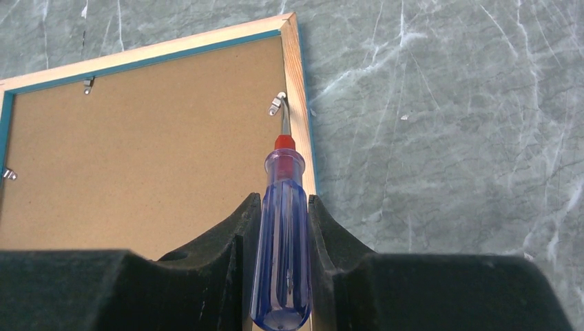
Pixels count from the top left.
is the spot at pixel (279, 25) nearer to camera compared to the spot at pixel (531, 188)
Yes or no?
No

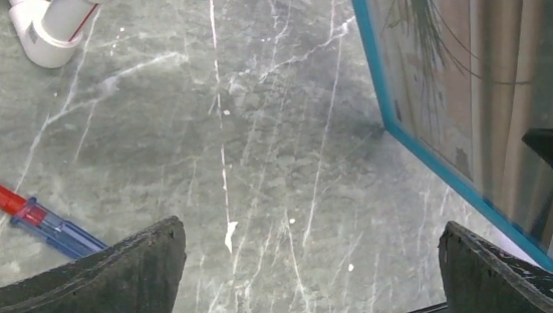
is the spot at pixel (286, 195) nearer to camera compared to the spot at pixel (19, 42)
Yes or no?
No

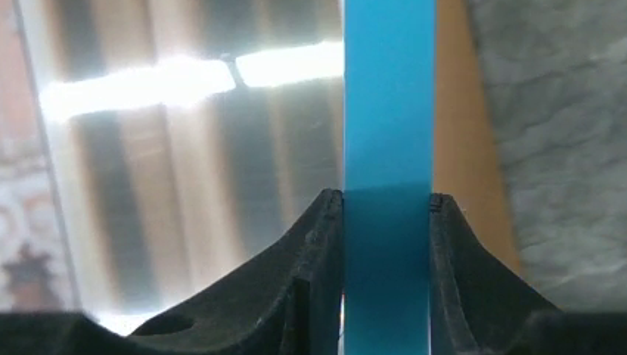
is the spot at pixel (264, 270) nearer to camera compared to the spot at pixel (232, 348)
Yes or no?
No

